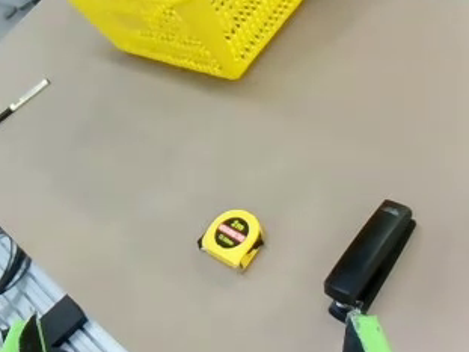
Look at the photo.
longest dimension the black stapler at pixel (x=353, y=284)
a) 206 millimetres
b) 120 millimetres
b)
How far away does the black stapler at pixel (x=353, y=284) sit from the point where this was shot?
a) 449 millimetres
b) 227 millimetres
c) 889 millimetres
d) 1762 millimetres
a)
